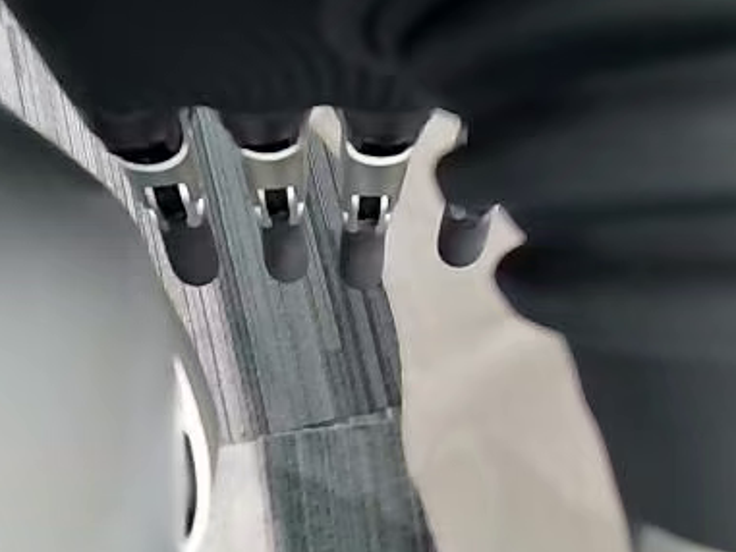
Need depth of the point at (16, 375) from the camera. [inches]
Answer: I'd estimate 4.1 inches.
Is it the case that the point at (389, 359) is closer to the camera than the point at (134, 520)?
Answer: No
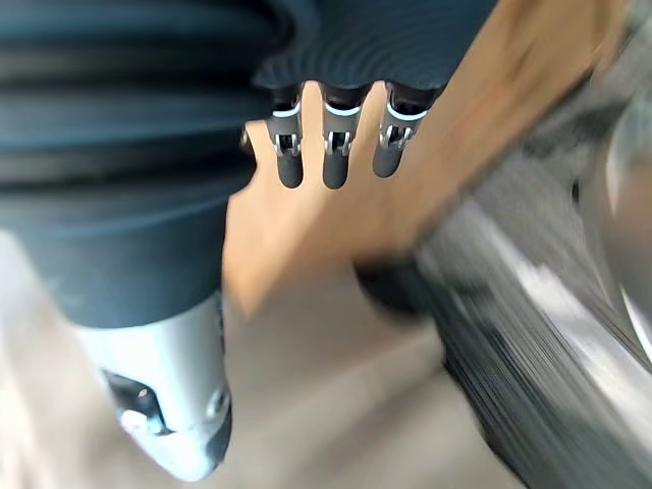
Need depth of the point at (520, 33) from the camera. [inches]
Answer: I'd estimate 10.2 inches.
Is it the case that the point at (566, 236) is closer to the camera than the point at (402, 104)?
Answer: No
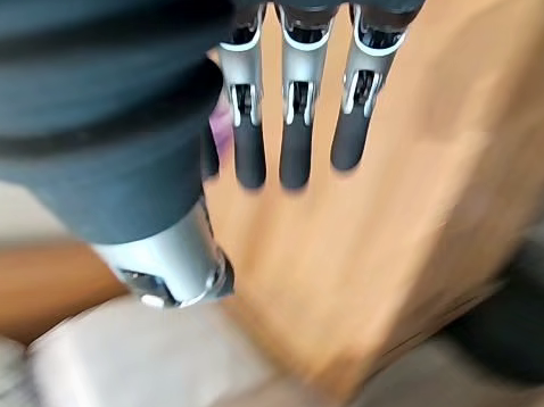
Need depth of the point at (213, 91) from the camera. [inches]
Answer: I'd estimate 2.5 inches.
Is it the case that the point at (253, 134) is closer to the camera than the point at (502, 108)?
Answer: Yes
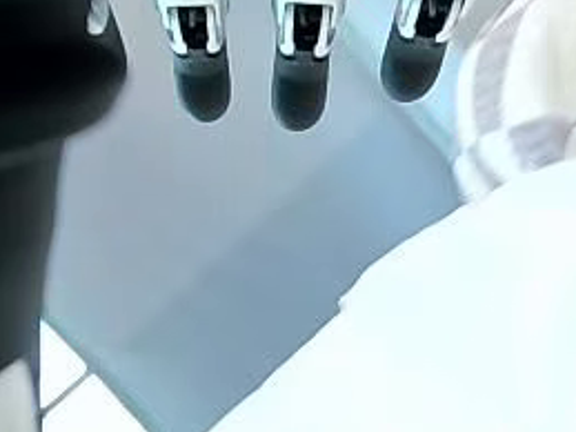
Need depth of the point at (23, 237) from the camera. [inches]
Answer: I'd estimate 2.5 inches.
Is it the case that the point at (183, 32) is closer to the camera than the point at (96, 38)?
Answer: No
